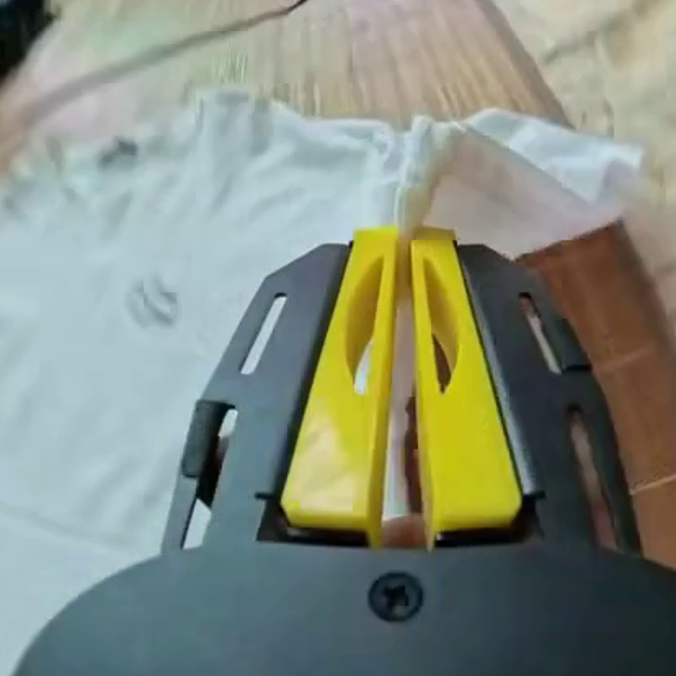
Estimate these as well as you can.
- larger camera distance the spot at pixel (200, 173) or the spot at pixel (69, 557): the spot at pixel (200, 173)
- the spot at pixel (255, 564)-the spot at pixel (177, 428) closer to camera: the spot at pixel (255, 564)
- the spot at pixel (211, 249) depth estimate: 34 centimeters
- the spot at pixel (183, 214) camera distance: 37 centimeters
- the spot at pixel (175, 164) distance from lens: 39 centimeters
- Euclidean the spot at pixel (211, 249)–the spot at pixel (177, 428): 13 centimeters
